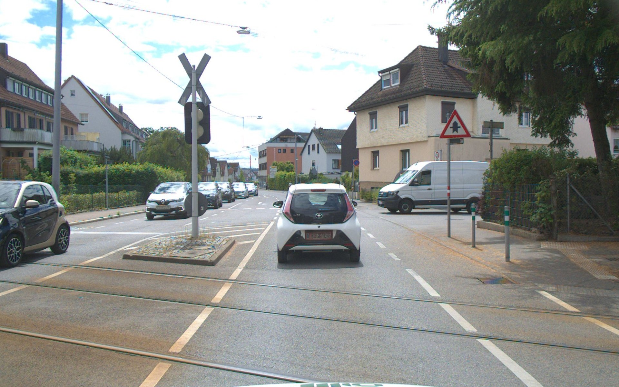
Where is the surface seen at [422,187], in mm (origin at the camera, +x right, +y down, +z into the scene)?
(5340, -147, 25684)

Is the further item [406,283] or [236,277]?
[236,277]

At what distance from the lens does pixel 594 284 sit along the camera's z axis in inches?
306

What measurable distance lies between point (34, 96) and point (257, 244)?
40.7 m

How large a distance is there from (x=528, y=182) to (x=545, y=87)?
3.99 metres

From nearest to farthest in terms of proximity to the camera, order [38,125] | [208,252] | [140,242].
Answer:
[208,252], [140,242], [38,125]

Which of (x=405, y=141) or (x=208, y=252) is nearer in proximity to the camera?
(x=208, y=252)

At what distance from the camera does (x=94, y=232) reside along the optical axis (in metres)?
16.9

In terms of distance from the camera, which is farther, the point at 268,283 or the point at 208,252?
the point at 208,252

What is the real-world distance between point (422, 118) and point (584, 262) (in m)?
25.3

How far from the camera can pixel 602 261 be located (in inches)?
372

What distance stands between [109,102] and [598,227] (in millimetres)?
75845

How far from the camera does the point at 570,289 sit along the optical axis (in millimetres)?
7558

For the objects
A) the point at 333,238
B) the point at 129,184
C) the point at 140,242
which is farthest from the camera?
the point at 129,184

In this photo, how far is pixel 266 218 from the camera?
75.0 feet

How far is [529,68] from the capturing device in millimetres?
13965

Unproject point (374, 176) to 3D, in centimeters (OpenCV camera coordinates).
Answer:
(457, -99, 3961)

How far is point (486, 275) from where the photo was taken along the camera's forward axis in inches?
341

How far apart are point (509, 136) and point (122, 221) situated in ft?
86.2

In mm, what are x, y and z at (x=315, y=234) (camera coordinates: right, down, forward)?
(17, 754, 9388)

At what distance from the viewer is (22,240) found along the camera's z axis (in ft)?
31.9

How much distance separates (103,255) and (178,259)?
2337 mm

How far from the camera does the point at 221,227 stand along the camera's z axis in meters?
17.6
